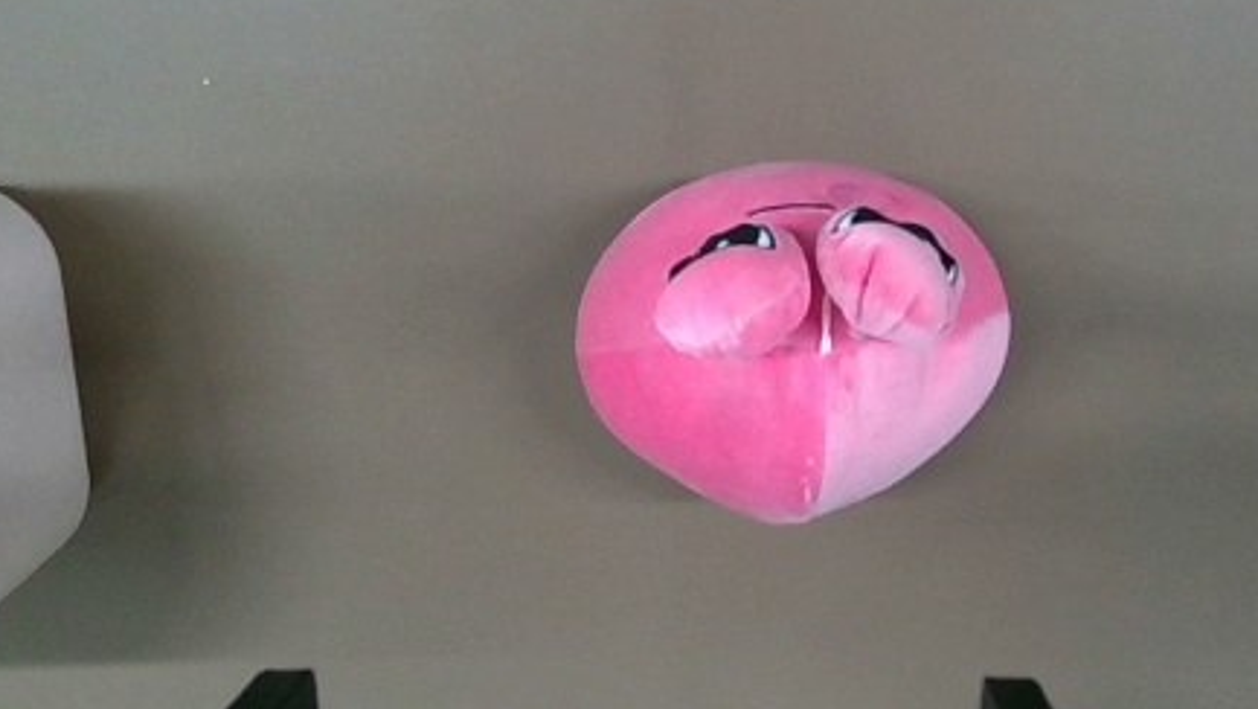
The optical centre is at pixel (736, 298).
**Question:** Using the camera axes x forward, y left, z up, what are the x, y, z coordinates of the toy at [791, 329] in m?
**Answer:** (0.402, -0.020, -0.011)

